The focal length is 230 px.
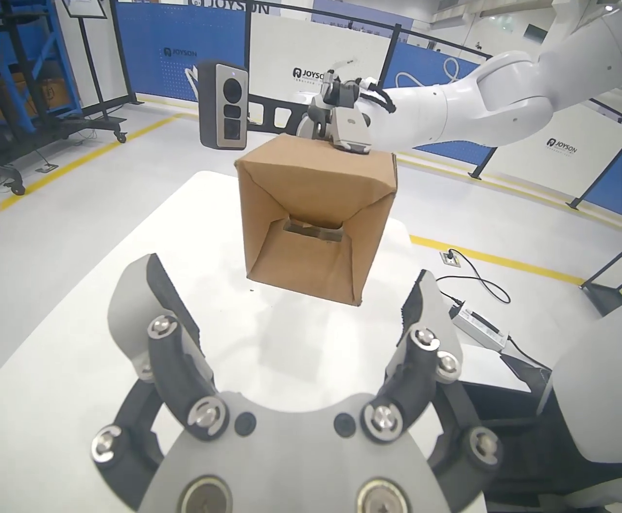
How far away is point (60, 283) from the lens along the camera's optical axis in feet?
3.204

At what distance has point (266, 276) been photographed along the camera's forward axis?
0.160 meters

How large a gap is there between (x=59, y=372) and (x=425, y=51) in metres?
3.150

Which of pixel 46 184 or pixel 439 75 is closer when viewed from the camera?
pixel 46 184

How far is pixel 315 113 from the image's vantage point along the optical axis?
0.171 metres

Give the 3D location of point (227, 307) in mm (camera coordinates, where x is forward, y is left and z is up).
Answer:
(360, 108, -72)

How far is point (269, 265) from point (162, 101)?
3.676m

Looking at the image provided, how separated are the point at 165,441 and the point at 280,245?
252mm

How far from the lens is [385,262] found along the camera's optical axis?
0.513 meters

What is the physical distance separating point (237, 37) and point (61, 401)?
3100mm

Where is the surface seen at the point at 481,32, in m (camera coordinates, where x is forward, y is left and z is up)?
(3.144, -2.826, 3.488)

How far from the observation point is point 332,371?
32.1 centimetres

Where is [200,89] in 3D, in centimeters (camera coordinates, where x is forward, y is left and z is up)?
(18.6, 8.0, 14.3)

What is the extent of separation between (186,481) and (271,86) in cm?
309.7

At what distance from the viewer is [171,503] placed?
0.142 ft

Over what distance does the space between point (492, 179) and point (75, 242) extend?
12.966 feet

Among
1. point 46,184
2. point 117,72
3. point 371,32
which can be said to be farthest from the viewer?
point 117,72

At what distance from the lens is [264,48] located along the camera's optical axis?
2219 millimetres

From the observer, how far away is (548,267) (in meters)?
1.634

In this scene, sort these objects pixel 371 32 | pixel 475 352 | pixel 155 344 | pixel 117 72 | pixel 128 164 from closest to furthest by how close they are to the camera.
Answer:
pixel 155 344 < pixel 475 352 < pixel 128 164 < pixel 371 32 < pixel 117 72

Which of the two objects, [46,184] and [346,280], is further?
[46,184]

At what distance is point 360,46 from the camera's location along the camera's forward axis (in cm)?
208.8
